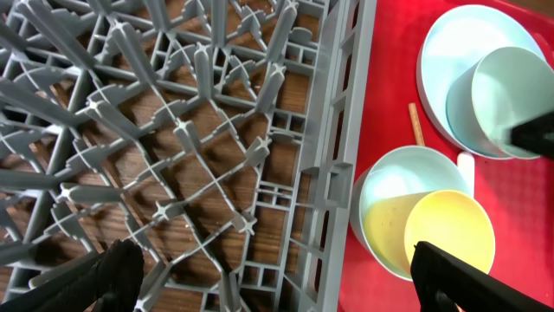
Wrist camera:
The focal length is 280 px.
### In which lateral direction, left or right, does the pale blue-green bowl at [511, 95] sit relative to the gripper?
Right

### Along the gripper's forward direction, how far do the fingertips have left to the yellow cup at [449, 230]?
Approx. 99 mm

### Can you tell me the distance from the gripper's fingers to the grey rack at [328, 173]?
Approx. 120 mm

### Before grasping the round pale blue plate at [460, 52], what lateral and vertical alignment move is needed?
221 mm right, 37 mm up

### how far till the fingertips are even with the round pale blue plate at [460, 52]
Approx. 288 mm

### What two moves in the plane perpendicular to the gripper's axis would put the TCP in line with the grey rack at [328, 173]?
38 mm right, 30 mm down

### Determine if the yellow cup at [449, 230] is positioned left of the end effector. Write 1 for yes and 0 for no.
0

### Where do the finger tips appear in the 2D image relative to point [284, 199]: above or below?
Below

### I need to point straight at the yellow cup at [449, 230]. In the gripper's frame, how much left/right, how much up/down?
134 mm right, 74 mm down

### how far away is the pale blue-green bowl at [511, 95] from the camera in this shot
Approx. 339 mm

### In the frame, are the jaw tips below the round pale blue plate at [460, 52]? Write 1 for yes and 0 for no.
1

